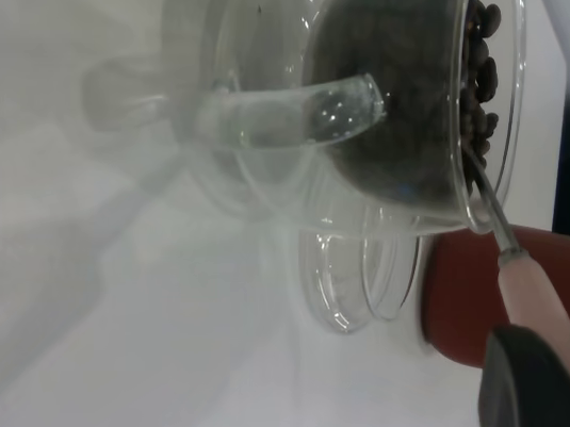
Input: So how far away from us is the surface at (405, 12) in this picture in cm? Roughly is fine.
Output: 17 centimeters
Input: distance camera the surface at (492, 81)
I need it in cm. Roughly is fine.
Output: 21 centimeters
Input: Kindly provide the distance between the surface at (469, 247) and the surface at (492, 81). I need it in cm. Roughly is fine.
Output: 20 centimeters
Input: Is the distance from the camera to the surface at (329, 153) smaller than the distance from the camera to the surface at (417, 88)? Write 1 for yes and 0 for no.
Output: 0
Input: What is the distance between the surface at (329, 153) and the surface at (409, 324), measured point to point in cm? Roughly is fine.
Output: 23 centimeters
